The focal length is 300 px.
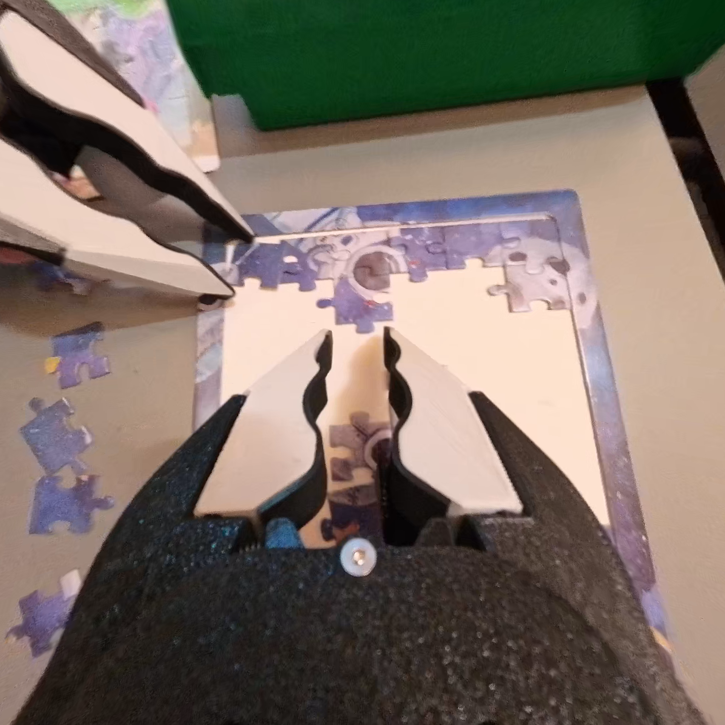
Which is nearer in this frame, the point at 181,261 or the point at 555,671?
the point at 555,671

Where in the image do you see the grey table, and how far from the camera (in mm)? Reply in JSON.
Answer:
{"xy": [157, 392], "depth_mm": 165}

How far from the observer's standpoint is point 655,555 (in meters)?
0.14

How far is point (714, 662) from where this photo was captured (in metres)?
0.13

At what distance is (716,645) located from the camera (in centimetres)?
13.2

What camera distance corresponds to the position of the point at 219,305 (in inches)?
6.79

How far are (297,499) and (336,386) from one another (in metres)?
0.10

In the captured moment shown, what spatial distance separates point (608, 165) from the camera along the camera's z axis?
0.18 m

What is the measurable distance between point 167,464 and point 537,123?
0.25 metres

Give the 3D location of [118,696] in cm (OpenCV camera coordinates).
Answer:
(-3.1, 4.2, 3.8)

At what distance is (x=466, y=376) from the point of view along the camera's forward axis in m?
0.16

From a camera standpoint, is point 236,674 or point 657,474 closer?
point 236,674

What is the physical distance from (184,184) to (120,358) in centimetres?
9.9

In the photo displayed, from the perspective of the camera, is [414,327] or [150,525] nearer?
[150,525]

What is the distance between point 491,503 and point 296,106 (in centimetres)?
22.4

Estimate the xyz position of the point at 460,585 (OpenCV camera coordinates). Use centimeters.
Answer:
(1.5, 3.5, 4.8)

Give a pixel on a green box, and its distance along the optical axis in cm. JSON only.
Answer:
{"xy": [392, 59], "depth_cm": 15.8}

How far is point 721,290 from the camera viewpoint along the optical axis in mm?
160

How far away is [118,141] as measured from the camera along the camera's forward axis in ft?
0.42
